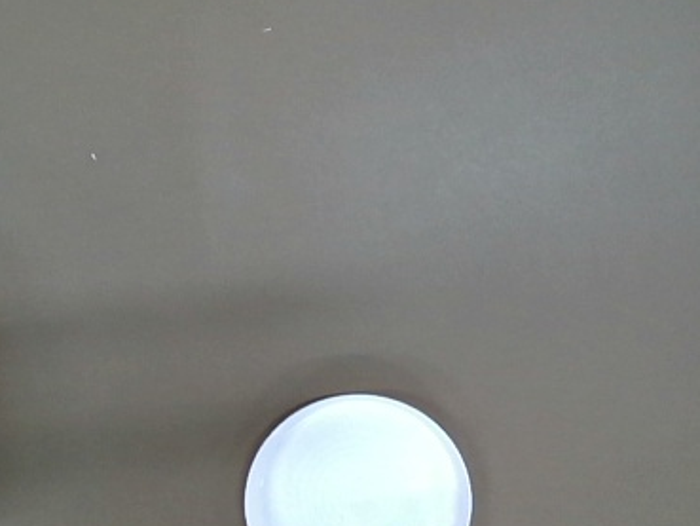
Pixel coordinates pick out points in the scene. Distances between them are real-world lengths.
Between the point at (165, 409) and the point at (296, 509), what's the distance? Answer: 136 mm.
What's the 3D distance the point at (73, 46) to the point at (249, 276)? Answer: 223 mm.
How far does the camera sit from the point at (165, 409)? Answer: 597 mm.
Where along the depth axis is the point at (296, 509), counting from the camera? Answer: 595 mm.
